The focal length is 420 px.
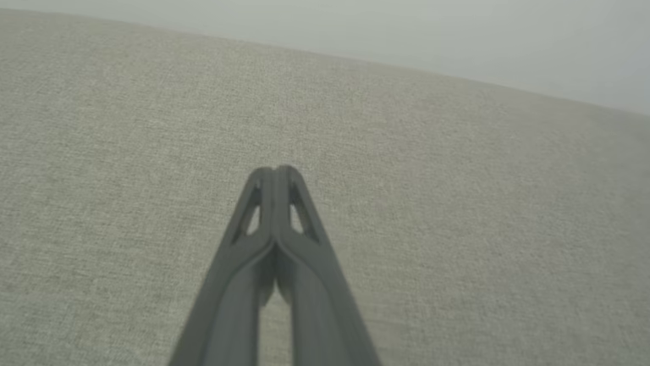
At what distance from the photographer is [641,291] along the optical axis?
0.257 metres

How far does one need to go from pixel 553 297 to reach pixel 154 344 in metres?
0.206

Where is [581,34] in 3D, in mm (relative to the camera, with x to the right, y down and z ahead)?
(389, -226, 638)

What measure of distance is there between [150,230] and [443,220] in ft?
0.563

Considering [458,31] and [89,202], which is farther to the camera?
[458,31]

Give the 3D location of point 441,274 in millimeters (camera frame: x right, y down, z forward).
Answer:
(62, 49, 233)

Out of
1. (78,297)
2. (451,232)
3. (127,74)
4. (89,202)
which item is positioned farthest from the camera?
(127,74)

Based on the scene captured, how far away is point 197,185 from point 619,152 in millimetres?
365

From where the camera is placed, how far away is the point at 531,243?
10.47 inches

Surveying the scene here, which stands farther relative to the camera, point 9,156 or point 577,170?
point 577,170

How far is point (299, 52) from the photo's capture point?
1.459ft

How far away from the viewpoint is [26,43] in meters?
0.335

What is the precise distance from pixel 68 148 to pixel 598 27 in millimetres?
724

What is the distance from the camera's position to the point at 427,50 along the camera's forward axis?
645mm

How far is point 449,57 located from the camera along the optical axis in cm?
65.5

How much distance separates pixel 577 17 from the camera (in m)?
0.620

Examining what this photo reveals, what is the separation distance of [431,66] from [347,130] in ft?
1.327

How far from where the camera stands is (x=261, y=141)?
0.935 ft

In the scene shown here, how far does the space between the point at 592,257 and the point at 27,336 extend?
0.304m

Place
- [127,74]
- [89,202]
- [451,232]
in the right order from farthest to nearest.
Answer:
[127,74] > [451,232] > [89,202]

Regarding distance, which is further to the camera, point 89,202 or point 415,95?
point 415,95

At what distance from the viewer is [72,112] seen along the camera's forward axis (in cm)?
26.9

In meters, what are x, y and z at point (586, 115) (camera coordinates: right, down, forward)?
(0.267, -0.069, 0.437)
